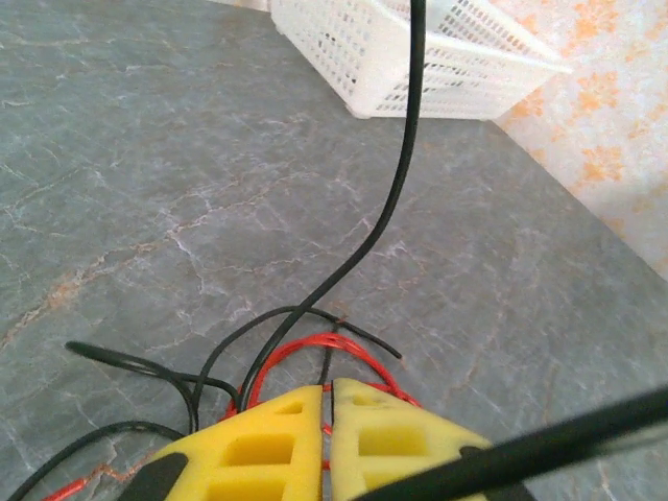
> Which is the more faraway one, the point at [376, 421] or the point at [72, 270]?
A: the point at [72, 270] B: the point at [376, 421]
A: the point at [72, 270]
> How far from the point at [165, 151] is the point at [341, 130]?
A: 12.2 cm B: 17.2 cm C: 34.2 cm D: 24.2 cm
B: 17.2 cm
> Camera-to-point at [341, 130] range?
A: 38.3 cm B: 392.5 cm C: 83.2 cm D: 180.8 cm
A: 38.3 cm
> Tell me the distance from the camera to the point at [422, 185].
A: 25.6 cm B: 38.0 cm
B: 38.0 cm
> what depth is the point at [165, 151] at
A: 26.9 cm B: 52.1 cm
A: 26.9 cm
> Give the depth of the point at [435, 104] relative to the camera.
A: 62.5 cm B: 44.6 cm
B: 44.6 cm
> Give me the depth of the point at [355, 451].
A: 13.5 cm B: 6.3 cm
B: 6.3 cm
